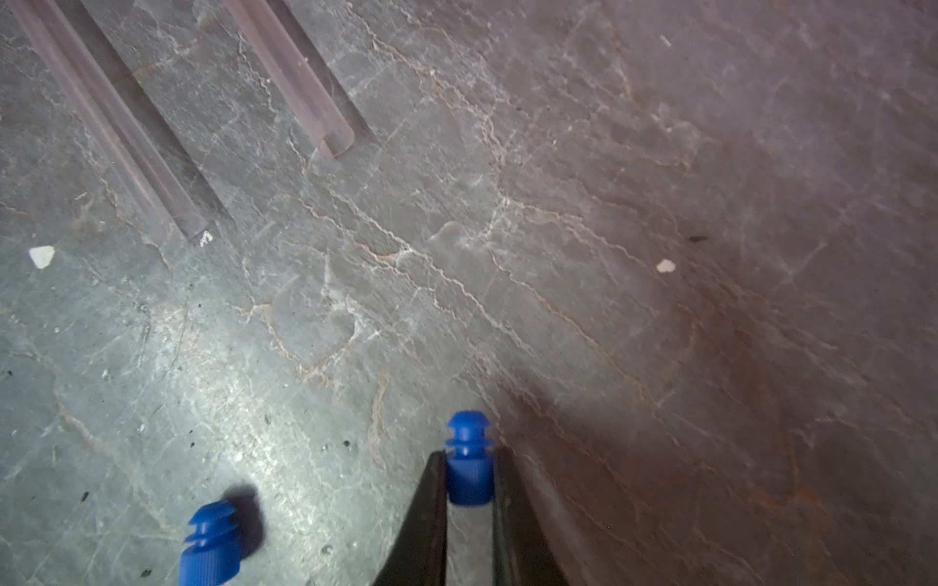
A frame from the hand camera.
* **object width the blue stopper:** 0.5 inches
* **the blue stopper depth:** 3.4 inches
